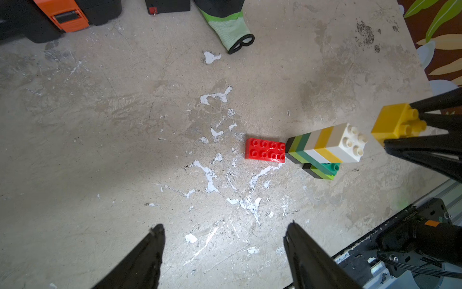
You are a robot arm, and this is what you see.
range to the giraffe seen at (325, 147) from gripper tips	0.161 m
